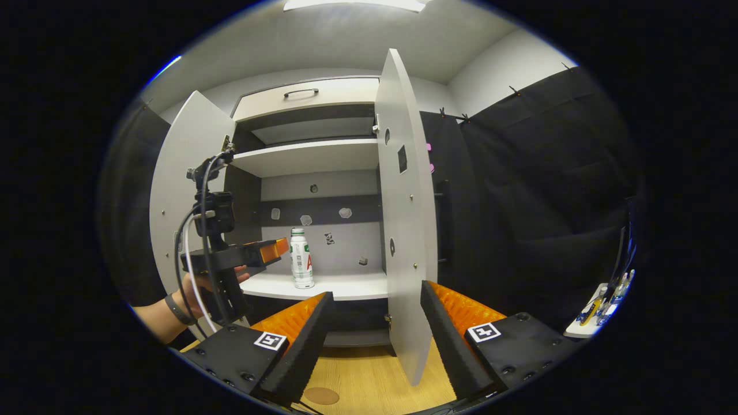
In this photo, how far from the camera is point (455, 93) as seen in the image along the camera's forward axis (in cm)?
154.2

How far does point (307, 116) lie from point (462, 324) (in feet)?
2.190

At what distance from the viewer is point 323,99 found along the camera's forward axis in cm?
45.6

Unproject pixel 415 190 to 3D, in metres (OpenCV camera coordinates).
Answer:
(0.055, -0.030, 0.218)

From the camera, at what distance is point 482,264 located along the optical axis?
0.957 meters

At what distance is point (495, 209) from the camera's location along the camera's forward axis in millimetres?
915

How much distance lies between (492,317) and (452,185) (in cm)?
106.5

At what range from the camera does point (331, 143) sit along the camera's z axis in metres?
0.445

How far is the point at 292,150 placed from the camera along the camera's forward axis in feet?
1.461

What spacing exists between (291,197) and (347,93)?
0.545 metres

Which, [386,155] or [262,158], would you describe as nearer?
[386,155]

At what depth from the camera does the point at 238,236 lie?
0.523m

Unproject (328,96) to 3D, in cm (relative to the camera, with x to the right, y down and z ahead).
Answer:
(-12.9, -40.8, 45.9)

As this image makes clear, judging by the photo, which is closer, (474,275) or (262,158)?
(262,158)

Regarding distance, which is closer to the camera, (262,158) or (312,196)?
(262,158)

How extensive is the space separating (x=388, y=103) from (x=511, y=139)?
909 mm

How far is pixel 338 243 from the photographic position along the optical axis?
778 millimetres

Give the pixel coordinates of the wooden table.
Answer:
(375, 380)
